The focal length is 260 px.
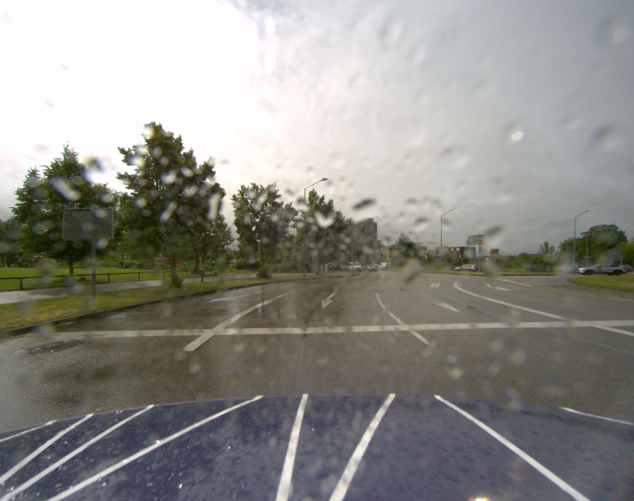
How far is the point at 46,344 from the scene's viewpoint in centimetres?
510

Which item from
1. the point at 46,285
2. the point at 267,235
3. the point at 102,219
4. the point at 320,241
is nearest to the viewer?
the point at 102,219

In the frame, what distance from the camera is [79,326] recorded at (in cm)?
667

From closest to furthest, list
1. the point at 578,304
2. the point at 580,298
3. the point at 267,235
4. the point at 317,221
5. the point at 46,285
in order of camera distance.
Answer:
the point at 578,304
the point at 580,298
the point at 46,285
the point at 267,235
the point at 317,221

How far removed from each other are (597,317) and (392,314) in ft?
19.1

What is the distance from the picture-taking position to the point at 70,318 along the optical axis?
6.91 meters

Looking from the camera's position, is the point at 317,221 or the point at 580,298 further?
the point at 317,221

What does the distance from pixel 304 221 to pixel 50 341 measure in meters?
24.5

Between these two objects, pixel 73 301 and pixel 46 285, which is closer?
pixel 73 301

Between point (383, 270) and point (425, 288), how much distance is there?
137ft

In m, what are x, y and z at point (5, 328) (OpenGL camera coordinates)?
(-7.69, -1.92, -5.93)

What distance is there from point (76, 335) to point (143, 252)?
42.8 meters

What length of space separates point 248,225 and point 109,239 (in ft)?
45.5

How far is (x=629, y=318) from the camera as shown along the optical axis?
7.87m

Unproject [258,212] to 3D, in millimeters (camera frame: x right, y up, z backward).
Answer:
(-5285, 3315, -23028)

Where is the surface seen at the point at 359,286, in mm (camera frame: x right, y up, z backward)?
(2979, -2617, -18401)

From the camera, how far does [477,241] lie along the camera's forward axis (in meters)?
32.4

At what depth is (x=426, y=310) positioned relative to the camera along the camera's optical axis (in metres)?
9.13

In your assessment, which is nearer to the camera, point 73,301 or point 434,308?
point 434,308

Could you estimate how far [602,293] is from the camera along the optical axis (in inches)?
515

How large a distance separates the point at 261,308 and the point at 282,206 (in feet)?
52.2

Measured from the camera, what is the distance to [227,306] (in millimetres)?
9627

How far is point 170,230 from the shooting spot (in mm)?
16220
